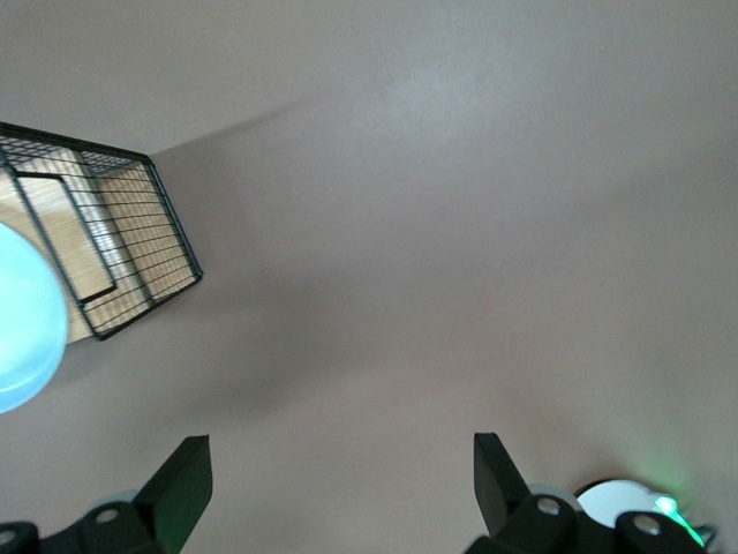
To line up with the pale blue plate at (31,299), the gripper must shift left.
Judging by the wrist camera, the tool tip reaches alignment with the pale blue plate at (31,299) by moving up.
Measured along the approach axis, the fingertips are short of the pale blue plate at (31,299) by twenty-two centimetres.
